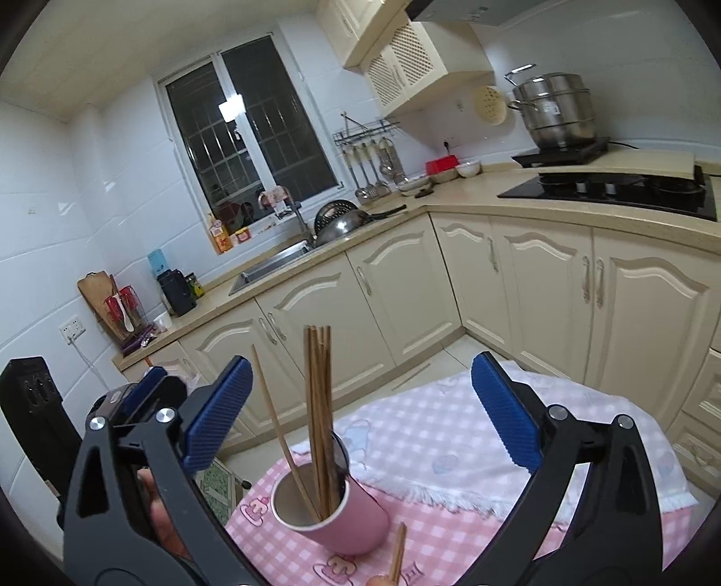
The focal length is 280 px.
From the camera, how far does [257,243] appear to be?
5.230 feet

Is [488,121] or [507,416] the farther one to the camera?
[488,121]

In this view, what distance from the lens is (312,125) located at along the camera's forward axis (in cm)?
157.6

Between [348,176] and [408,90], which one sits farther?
[348,176]

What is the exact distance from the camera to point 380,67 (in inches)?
50.97

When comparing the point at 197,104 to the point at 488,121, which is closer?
the point at 488,121

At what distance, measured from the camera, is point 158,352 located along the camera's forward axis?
3.238ft

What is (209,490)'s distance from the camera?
720 millimetres

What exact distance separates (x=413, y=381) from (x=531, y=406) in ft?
4.527

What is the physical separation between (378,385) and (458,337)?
51.8cm

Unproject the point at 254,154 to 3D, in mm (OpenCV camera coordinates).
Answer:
(-677, -768, 1522)

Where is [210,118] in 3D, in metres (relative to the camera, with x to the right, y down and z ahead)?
(-0.974, -1.018, 1.370)

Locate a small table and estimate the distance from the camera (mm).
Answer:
(451, 455), 267 mm

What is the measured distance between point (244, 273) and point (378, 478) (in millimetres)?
1412

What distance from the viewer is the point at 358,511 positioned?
6.98 inches

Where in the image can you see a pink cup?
(336, 510)

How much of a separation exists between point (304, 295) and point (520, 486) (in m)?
1.051

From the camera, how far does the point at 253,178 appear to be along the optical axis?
1.561m

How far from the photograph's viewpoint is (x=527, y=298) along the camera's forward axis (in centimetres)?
85.8
